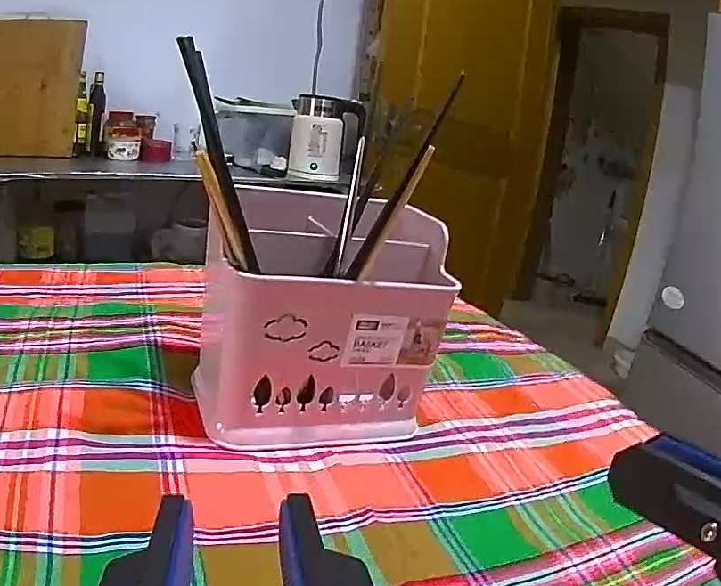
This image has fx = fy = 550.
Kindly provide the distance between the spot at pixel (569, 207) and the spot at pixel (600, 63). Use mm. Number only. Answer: 1094
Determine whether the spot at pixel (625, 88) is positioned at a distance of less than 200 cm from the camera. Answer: no
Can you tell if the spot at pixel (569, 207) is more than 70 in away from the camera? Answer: yes
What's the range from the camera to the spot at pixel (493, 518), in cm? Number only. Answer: 30
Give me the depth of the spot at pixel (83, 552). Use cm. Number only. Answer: 20
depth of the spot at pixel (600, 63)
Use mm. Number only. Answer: 3376
